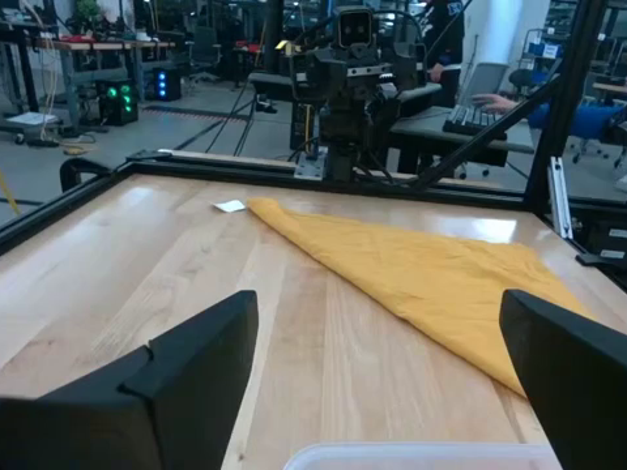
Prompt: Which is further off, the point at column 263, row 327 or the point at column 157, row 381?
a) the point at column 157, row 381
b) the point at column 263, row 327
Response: b) the point at column 263, row 327

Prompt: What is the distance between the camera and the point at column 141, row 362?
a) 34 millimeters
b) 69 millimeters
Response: b) 69 millimeters

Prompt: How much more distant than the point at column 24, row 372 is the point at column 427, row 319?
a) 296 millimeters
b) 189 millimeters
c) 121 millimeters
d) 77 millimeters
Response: d) 77 millimeters

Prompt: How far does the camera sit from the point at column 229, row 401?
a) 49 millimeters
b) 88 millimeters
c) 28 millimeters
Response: b) 88 millimeters

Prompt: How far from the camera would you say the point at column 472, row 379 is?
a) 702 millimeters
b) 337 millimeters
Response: b) 337 millimeters

